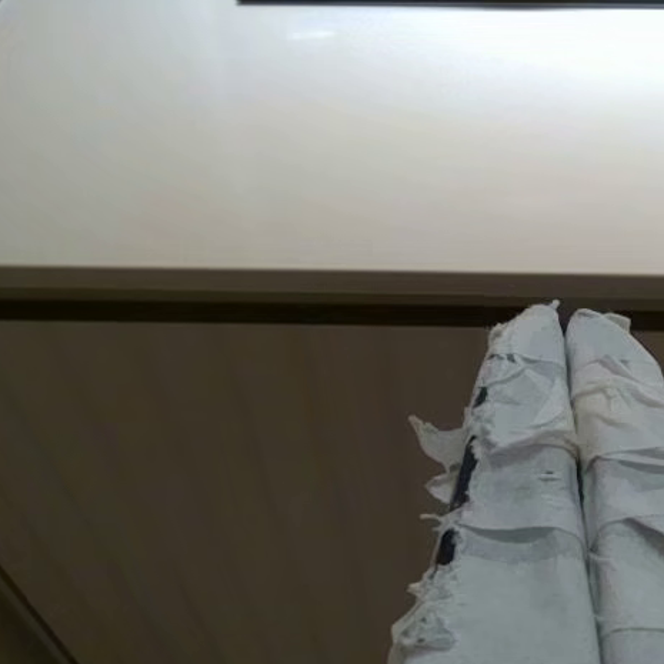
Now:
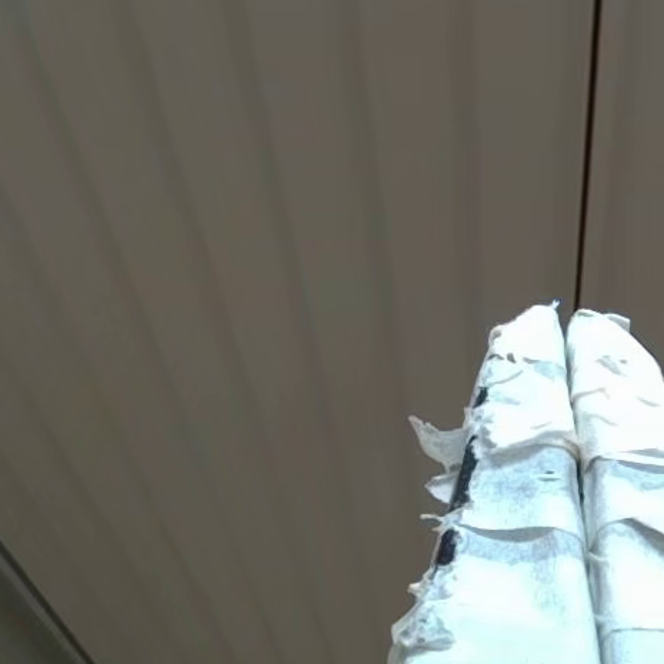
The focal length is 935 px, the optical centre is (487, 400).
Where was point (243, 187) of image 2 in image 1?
[331, 536]
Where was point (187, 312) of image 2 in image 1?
[283, 591]
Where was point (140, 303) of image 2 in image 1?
[250, 587]
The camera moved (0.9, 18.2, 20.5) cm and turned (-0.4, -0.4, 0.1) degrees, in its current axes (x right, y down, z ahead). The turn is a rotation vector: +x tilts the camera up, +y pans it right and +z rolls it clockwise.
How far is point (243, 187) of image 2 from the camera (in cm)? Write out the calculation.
Same point in image 1: (331, 536)
Lens distortion: small
Without the rotation = (331, 536) rotated by (0.4, 0.4, -0.1) degrees = (338, 529)
Disparity in y = 529 - 187 = 342 px
Pixels from centre = 529 - 400 = 129 px
Depth = (focal length × move down - pixels from centre × move ahead) / disparity = (935 × 18.2 - 129 × 20.5) / 342 = (17017 - 2644.5) / 342 = 14372.5 / 342 = 42.0 cm
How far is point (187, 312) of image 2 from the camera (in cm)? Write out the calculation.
Same point in image 1: (283, 591)
Lens distortion: small
Without the rotation = (283, 591) rotated by (0.4, 0.4, -0.1) degrees = (290, 584)
Disparity in y = 584 - 312 = 272 px
Pixels from centre = 584 - 400 = 184 px
Depth = (focal length × move down - pixels from centre × move ahead) / disparity = (935 × 18.2 - 184 × 20.5) / 272 = (17017 - 3772) / 272 = 13245 / 272 = 48.7 cm
